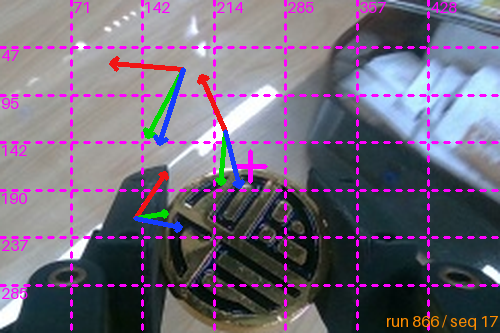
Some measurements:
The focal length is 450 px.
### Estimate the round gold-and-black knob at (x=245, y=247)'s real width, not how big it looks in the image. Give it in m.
Around 0.033 metres, I'd say.

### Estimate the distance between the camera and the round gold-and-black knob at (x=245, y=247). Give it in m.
I'd estimate 0.090 metres.

